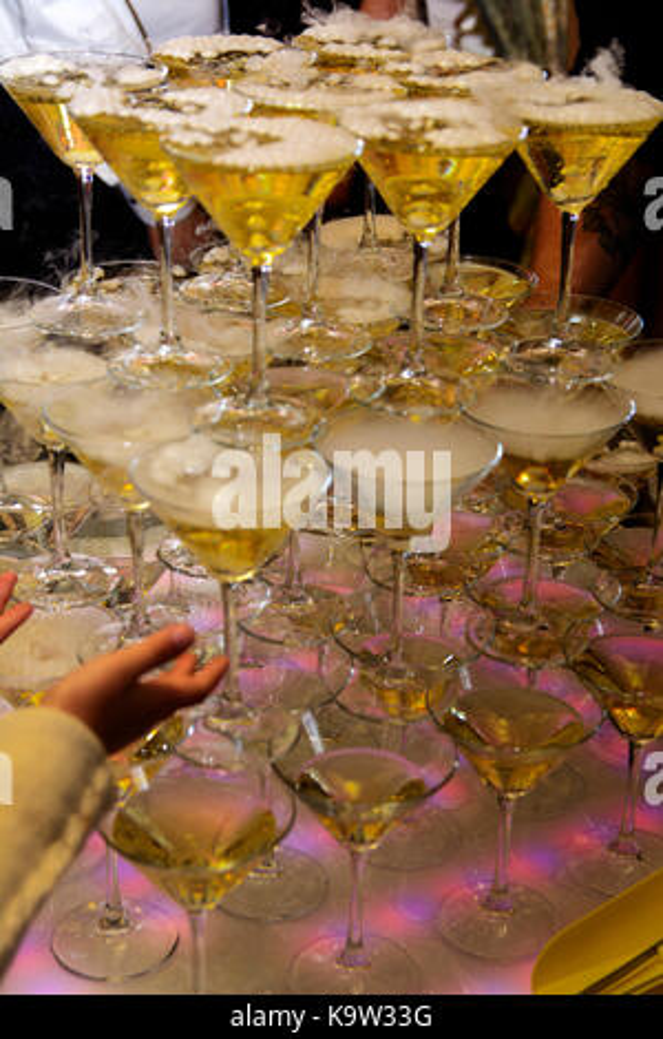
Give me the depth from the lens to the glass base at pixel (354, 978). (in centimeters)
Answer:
103.6 cm
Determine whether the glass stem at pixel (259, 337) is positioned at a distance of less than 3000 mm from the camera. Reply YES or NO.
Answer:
YES
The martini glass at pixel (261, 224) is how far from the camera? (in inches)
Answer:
40.7 in
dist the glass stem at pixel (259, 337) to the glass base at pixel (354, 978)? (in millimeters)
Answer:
359 mm
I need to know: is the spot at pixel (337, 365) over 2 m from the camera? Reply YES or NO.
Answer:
NO
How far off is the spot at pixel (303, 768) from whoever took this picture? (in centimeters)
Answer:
101.2 cm
